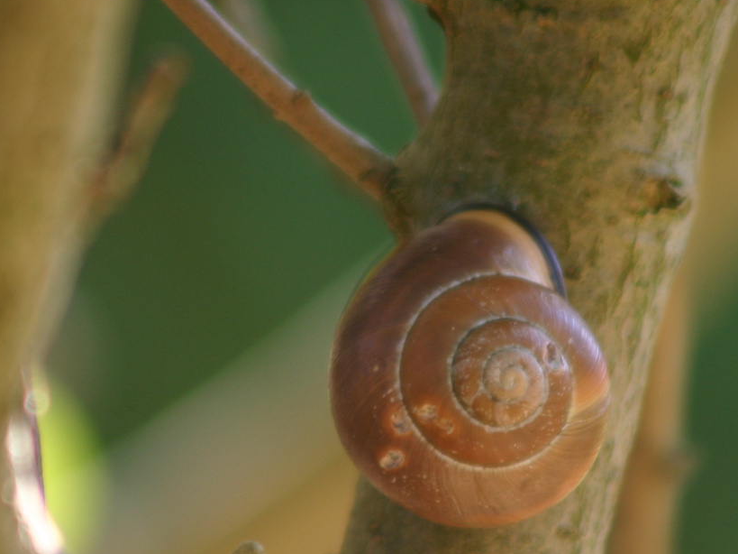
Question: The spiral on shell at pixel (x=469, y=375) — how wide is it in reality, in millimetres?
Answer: About 19 mm across.

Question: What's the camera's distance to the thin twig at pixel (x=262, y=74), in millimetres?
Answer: Its depth is about 132 mm.

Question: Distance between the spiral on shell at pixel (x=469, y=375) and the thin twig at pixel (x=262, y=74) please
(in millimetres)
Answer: Around 26 mm, point to point.

